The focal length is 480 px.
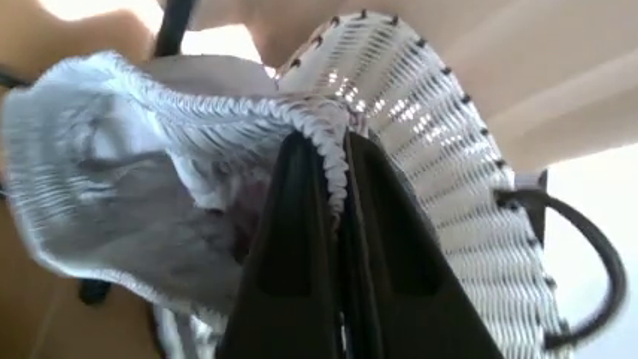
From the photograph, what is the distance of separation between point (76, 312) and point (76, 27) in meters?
0.417

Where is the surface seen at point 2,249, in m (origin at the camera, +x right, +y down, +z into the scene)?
(-0.439, 0.097, 0.647)

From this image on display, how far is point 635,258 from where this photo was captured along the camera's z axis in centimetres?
81.8

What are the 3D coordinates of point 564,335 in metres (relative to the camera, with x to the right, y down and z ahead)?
(0.223, 0.142, 0.456)

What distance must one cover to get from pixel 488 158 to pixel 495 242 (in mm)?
87

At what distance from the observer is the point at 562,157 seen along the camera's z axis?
95.4cm

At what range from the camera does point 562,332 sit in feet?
1.509

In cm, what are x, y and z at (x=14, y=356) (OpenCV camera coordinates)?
(-41.4, 24.2, 63.8)

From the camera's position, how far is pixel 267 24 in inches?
30.14

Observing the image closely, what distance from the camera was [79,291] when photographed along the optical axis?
0.687 meters

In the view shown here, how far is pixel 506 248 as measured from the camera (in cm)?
49.8

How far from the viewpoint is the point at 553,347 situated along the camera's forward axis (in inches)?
18.02

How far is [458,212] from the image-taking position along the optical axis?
53.8 cm

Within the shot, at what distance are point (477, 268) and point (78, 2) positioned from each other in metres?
0.656

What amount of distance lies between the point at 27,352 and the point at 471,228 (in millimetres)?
606

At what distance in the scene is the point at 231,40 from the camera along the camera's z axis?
2.659ft
